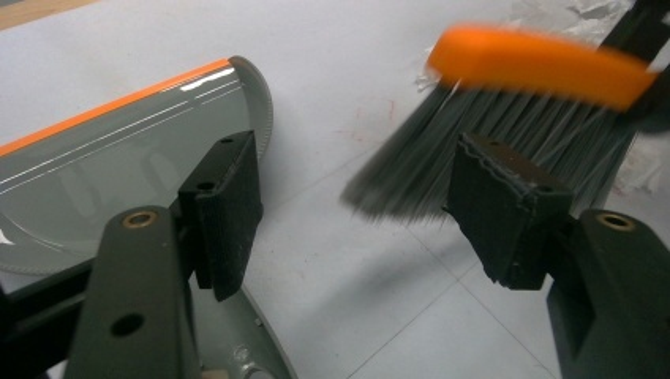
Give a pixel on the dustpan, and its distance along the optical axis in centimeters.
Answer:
(119,158), 21.5 centimeters

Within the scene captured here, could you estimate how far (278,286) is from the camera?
0.169m

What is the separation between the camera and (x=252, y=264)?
6.89 inches

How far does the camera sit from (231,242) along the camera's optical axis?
0.269 feet

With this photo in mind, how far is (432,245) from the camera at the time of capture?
0.182 meters

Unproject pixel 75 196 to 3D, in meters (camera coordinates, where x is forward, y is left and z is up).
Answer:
(0.198, 0.151, -0.005)

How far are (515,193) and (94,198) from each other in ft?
0.715

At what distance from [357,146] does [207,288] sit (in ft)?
0.505

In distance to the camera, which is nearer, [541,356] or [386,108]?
[541,356]

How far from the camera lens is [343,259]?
0.581ft

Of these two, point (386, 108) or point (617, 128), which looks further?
point (386, 108)

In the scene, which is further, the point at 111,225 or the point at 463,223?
the point at 463,223

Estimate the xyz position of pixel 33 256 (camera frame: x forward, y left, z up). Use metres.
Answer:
(0.175, 0.155, -0.035)

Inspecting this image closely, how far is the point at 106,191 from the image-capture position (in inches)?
7.90

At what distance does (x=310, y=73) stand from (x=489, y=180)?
202 millimetres

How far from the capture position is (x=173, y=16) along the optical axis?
1.011 ft

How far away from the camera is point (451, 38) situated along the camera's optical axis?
0.355 ft

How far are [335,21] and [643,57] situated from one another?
0.226 m
